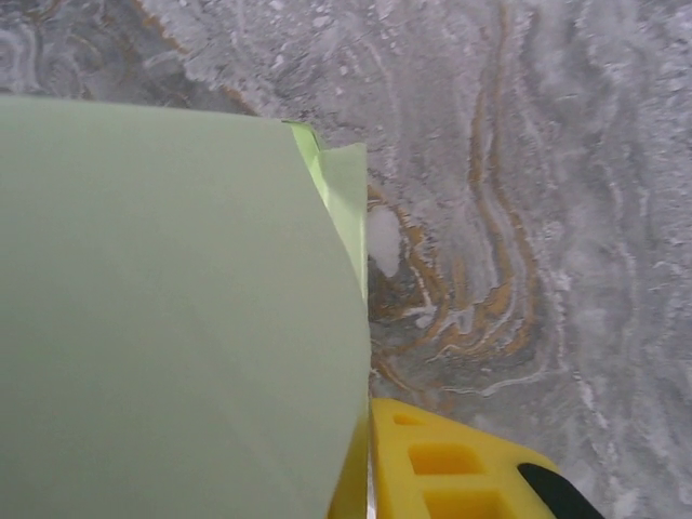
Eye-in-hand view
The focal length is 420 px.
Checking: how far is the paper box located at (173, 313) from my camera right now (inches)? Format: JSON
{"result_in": 2.2}
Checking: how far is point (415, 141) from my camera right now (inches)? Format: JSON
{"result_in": 5.1}
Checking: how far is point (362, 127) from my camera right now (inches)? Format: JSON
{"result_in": 5.2}
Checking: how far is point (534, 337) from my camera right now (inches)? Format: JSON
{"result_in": 4.9}
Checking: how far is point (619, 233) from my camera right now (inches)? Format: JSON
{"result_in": 4.9}
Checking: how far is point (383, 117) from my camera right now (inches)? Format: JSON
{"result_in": 5.2}
